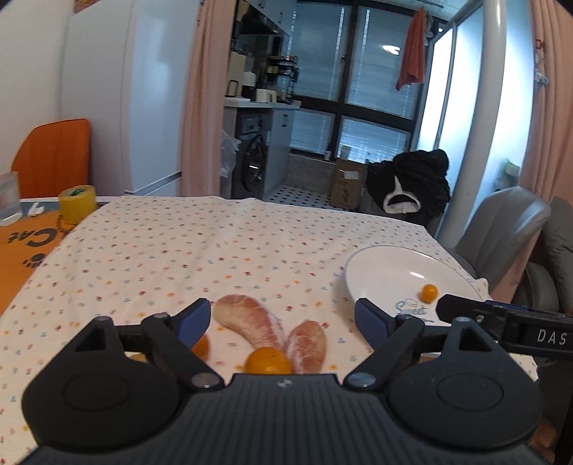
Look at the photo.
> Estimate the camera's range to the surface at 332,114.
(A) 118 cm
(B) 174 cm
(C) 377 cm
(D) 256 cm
(D) 256 cm
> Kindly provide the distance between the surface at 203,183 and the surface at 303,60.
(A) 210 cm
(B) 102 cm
(A) 210 cm
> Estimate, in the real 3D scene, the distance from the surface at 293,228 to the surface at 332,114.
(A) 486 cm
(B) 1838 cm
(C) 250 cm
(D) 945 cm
(C) 250 cm
